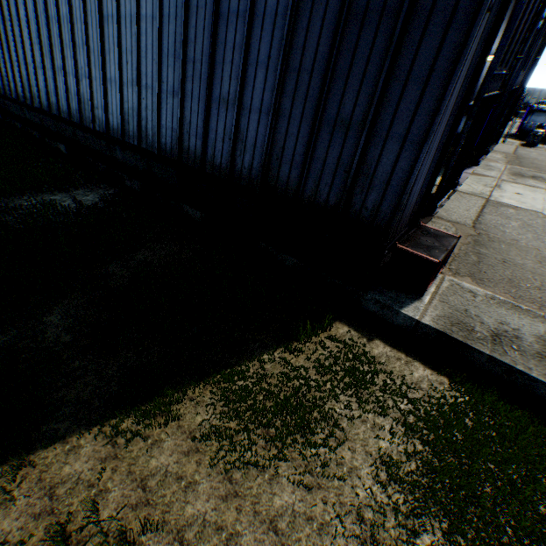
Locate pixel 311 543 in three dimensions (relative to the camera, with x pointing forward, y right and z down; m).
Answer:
(4.20, 0.58, 4.09)

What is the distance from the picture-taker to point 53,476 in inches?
183

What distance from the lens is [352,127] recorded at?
703 cm

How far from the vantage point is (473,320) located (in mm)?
7279

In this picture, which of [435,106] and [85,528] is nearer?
[85,528]

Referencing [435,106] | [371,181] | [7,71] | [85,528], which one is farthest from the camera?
[7,71]

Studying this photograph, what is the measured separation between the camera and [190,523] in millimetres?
4291

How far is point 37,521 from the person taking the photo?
4.19 meters

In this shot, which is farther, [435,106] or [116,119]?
[116,119]

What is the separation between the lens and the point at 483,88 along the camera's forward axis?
9.52m

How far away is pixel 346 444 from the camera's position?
5.34 meters

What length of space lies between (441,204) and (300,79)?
9.38 m

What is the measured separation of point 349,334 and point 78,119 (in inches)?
719

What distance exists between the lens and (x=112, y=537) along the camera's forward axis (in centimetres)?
411

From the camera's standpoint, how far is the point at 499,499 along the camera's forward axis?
4.74 metres

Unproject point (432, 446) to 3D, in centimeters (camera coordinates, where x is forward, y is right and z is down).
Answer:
(532, 302, 329)

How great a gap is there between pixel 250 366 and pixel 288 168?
5.71 metres

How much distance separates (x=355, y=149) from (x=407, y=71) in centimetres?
179

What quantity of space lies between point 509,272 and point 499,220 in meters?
4.47

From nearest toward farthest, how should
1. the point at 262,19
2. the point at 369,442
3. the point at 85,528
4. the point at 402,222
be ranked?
1. the point at 85,528
2. the point at 369,442
3. the point at 262,19
4. the point at 402,222

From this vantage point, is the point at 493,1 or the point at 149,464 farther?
the point at 493,1

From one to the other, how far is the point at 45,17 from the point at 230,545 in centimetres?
2369

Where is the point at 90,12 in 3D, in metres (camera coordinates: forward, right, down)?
(12.40, -8.05, -11.48)
